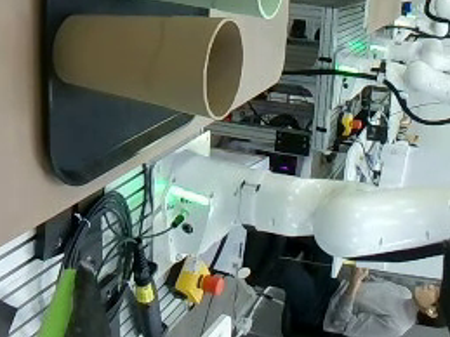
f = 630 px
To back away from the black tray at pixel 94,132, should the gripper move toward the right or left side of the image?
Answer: right
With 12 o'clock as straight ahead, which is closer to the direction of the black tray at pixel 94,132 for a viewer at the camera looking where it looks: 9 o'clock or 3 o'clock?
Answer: 9 o'clock
